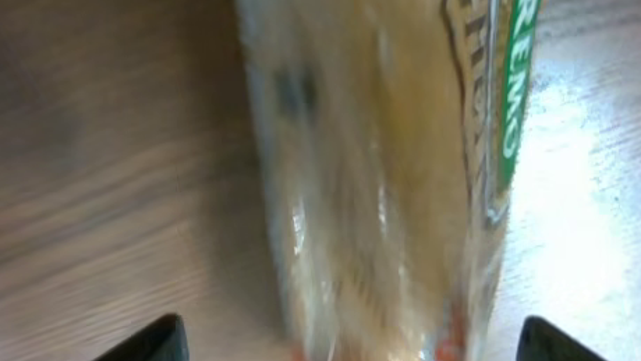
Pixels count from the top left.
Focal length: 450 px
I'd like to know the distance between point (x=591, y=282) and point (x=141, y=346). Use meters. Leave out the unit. 0.165
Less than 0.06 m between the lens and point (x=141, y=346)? Nope
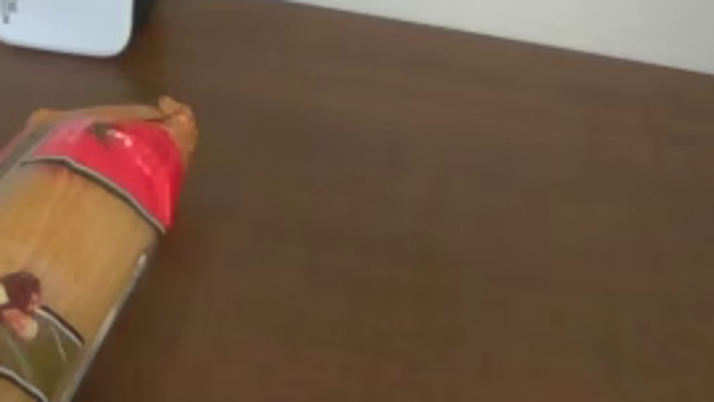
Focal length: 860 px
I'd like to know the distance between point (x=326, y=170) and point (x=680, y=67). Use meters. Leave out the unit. 0.310
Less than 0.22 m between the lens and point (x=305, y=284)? Nope
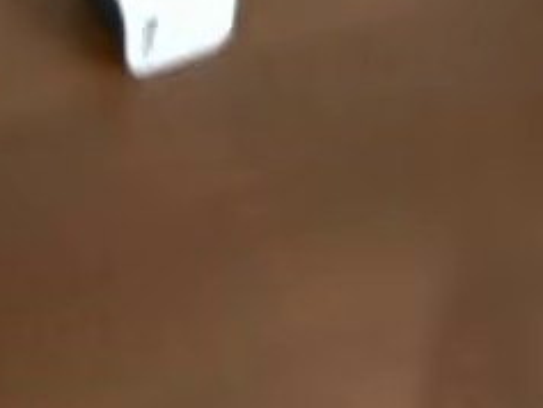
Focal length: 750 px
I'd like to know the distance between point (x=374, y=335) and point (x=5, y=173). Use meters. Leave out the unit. 0.258
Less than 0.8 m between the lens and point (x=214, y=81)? Yep
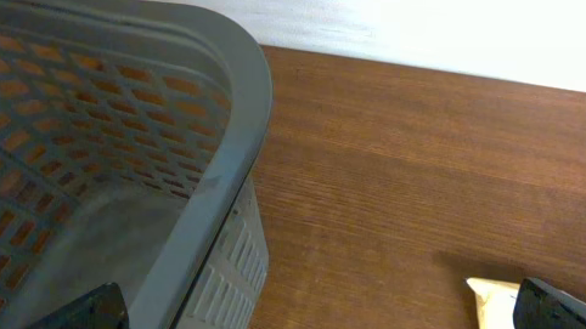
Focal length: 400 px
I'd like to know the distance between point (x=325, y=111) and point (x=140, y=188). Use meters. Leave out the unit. 0.243
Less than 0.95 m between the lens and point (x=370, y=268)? Yep
